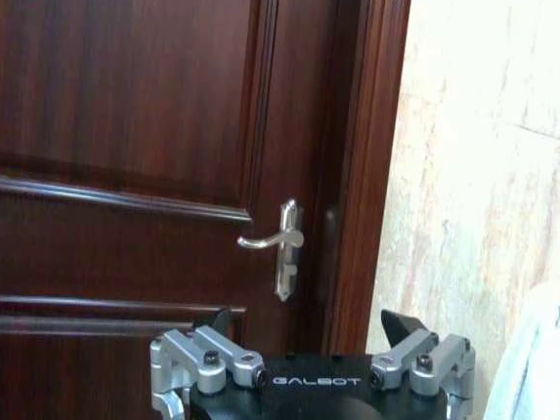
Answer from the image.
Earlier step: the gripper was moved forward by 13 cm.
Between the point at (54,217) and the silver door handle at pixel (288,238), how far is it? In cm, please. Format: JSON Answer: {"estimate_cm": 37.3}
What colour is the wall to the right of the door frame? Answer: The wall is a pale cream or off-white with faint streaks.
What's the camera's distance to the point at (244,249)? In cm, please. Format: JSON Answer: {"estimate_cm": 57.2}
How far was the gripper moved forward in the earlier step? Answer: 13 cm
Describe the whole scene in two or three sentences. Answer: A closed, dark reddish-brown panelled door with a silver lever handle stands beside a pale, stone-like wall. A robot gripper with silver jointed fingers and a black body reaches in from the bottom of the view. Something pale and out of focus shows at the lower right edge.
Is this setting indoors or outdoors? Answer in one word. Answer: Indoors
